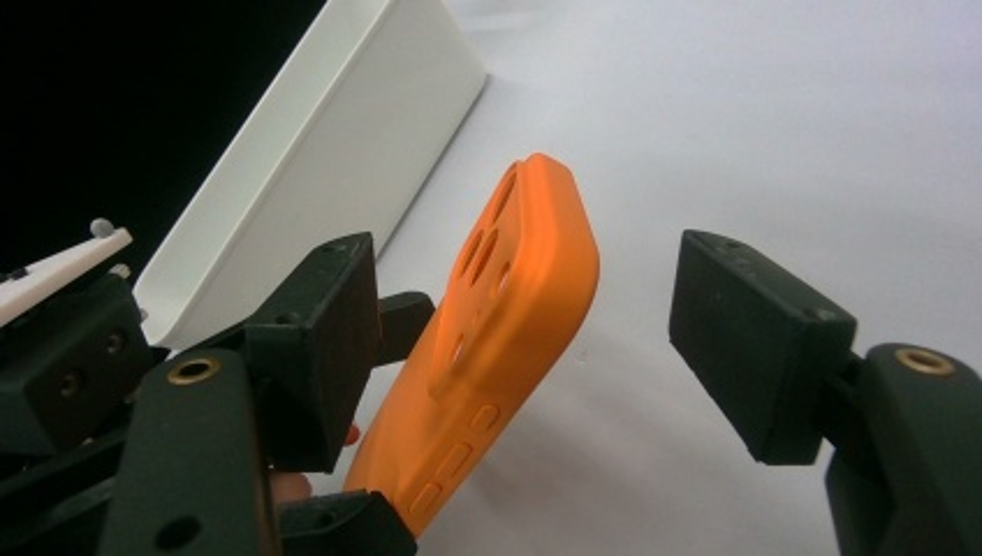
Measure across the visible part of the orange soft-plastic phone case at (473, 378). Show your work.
Real size ≈ 8.6 cm
Edge pixels: (402, 517), (574, 184)
Size in pixels = √((574 − 402)² + (517 − 184)²) = 375 px
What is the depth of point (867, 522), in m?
0.066
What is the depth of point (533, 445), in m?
0.224
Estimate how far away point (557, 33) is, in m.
0.354
